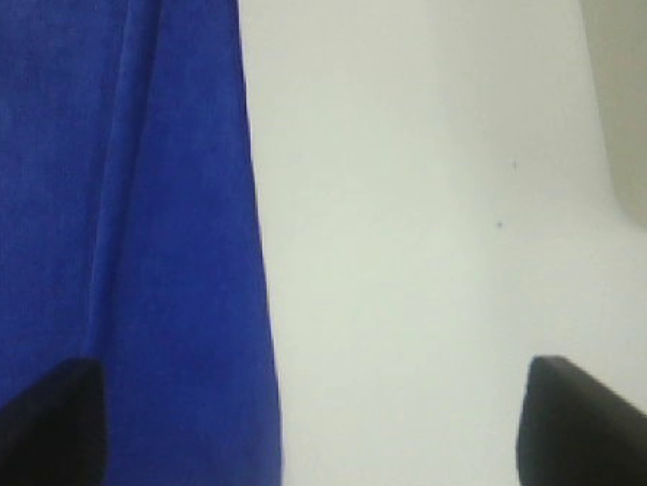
**Question:** How far off is the point at <289, 228> from the point at <637, 153>?
A: 92cm
B: 19cm
C: 42cm
**Answer:** B

**Question:** How far off is the point at <29, 200> from the point at <580, 485>?
A: 23cm
B: 41cm
C: 73cm
**Answer:** B

**Question:** How far off is the point at <528, 260> from the point at <0, 362>?
A: 21cm
B: 32cm
**Answer:** B

**Question:** Depth-wise, the point at <29, 200> or the point at <637, 153>: which comes first?
A: the point at <637, 153>
B: the point at <29, 200>
**Answer:** A

**Question:** What is the depth value of the point at <528, 260>?
A: 67cm
B: 41cm
C: 25cm
**Answer:** B

**Question:** Which is nearer in depth, the point at <0, 362> or the point at <580, 485>?
A: the point at <580, 485>
B: the point at <0, 362>
**Answer:** A

**Question:** What's the depth to the point at <414, 180>?
A: 20cm
B: 42cm
C: 4cm
D: 9cm
**Answer:** B

**Question:** Along the viewing direction, how far away is the point at <289, 228>?
A: 90cm
B: 43cm
**Answer:** B

